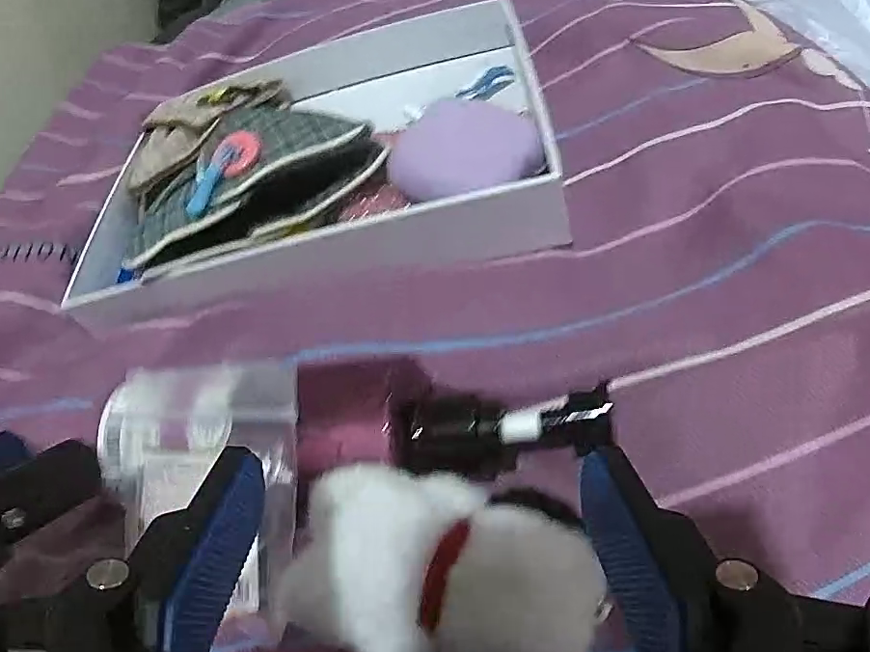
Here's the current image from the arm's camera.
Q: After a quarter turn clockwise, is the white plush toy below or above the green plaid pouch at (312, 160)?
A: below
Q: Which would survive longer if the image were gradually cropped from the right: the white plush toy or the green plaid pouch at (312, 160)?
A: the green plaid pouch
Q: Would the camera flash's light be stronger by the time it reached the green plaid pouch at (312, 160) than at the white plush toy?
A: no
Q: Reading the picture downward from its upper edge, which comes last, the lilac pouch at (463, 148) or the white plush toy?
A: the white plush toy
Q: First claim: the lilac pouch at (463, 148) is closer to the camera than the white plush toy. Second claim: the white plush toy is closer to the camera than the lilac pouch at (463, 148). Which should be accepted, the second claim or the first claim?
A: the second claim
